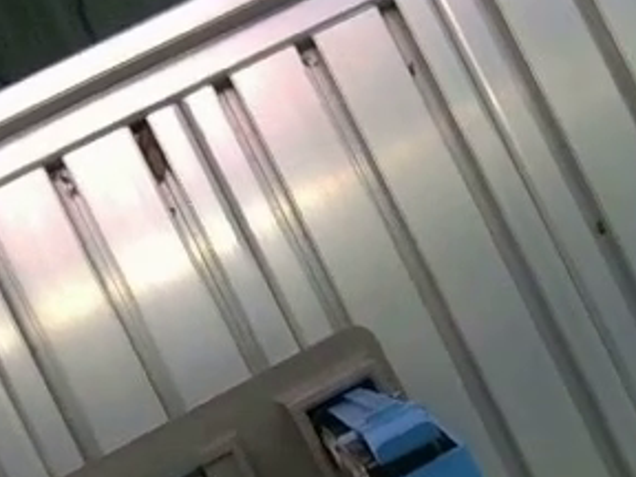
> How distant is point (626,420) from point (259,438) in mm? Digits only.
160
> How far away from the viewer does point (246,356) sit in mm? Digits only.
373
> Work out how far point (626,420) is from the camera's viewpoint. Use mm. Digits only.
382
> Along the viewing direction, how far away is point (259,438) in mm? Digits only.
357
> is point (502,20) closer than 200 mm to the camera
no
